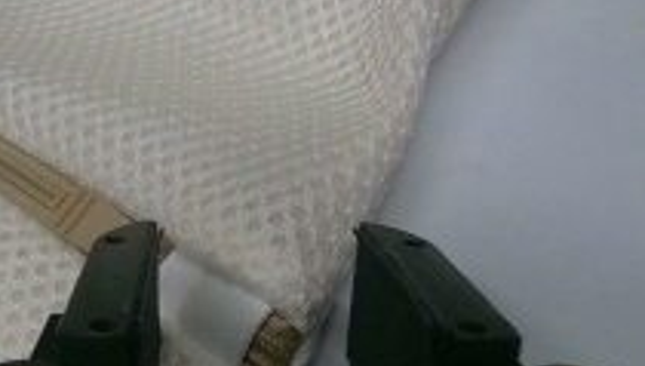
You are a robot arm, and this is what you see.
Depth reading at the surface at (x=93, y=324) in centimeters? No need to be exact. Tell me briefly. -> Somewhere near 7 cm.
In three-dimensional space, how far apart are the surface at (x=93, y=324) and the surface at (x=523, y=312) in centimeters? No need to be exact. Tell me briefly. -> Around 8 cm, point to point.
Need depth of the surface at (x=535, y=161) from the camera. Answer in centimeters. No need to be exact. Tell me briefly. -> About 14 cm.
For the log: distance between the surface at (x=523, y=29) and the surface at (x=191, y=321) in centimeters? No need to be exact. Tell me briefly. -> Best guess: 10 cm.
the surface at (x=191, y=321) further than 15 cm from cam
Answer yes or no. -> No
